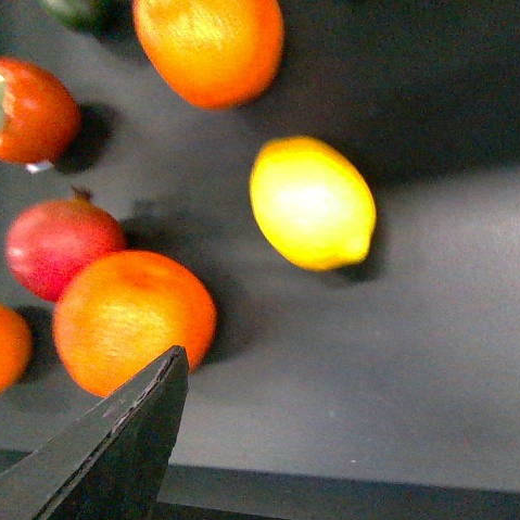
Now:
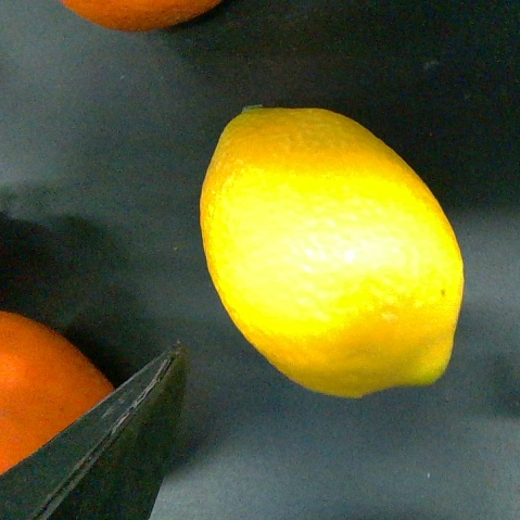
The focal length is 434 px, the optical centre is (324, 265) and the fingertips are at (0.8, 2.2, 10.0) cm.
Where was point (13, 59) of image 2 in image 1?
[151, 131]
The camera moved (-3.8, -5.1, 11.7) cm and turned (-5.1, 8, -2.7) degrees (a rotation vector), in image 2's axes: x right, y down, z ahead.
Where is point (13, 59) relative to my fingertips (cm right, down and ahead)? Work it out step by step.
Same point in image 1: (151, 131)
Lens distortion: small
Corrected for the turn = (151, 131) rotated by (5.1, -8, 2.7) degrees = (77, 66)
Parallax in x = 77 - 13 = 64 px
Pixels from centre = 77 - 324 = -247 px
Depth = (focal length * move right - pixels from centre * move ahead) / parallax = (434 * (-3.8) - (-247) * 11.7) / 64 = (-1649.2 - (-2889.9)) / 64 = 1240.7 / 64 = 19.4 cm
Right of the camera ≈ -14.1 cm
Down from the camera ≈ -9.4 cm
Offset = (right, down, depth) - fingertips = (-14.1, -9.4, 19.4) - (0.8, 2.2, 10.0) = (-14.9, -11.6, 9.4) cm
Between the fingers? no
